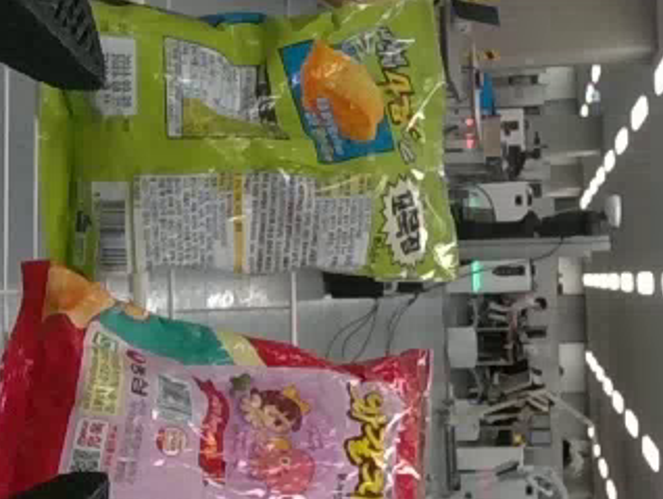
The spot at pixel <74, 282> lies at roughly 0.408m from the camera.
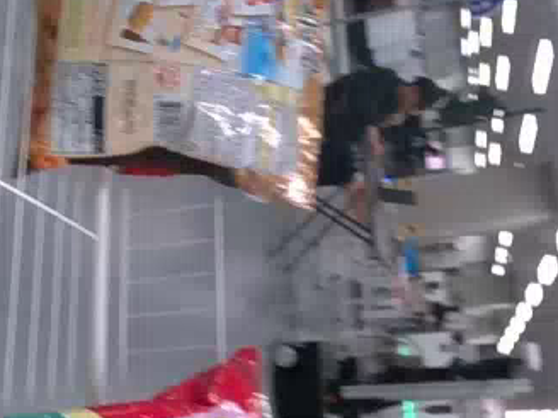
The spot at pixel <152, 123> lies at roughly 0.436m from the camera.
